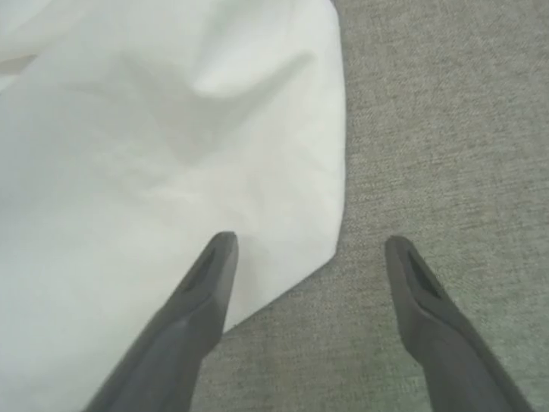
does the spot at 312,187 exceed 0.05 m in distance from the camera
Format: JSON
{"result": true}

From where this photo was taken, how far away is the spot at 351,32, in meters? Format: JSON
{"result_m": 0.125}

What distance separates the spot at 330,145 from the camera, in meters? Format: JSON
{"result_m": 0.114}

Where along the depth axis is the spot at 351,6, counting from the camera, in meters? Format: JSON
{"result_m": 0.128}

